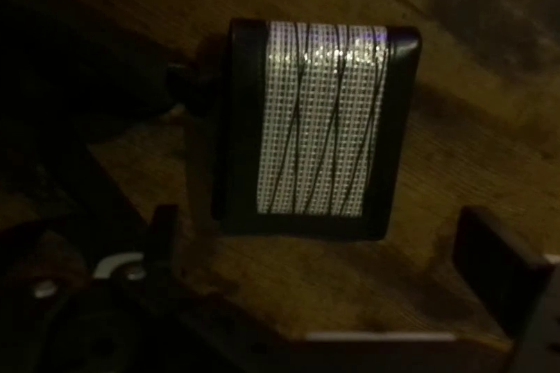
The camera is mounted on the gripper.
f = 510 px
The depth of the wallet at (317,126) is 0.25 m.
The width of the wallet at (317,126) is 0.09 m.
